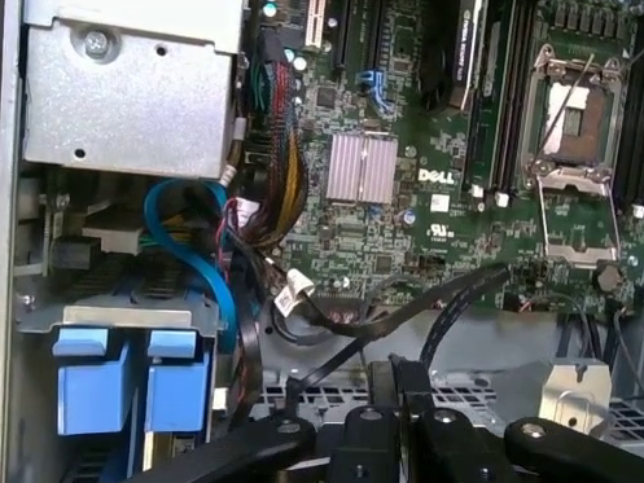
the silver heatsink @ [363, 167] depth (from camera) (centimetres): 32.7
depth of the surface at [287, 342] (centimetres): 35.5
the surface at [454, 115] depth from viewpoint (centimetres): 33.9
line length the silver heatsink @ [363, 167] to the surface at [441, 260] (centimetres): 8.5
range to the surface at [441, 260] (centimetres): 34.8
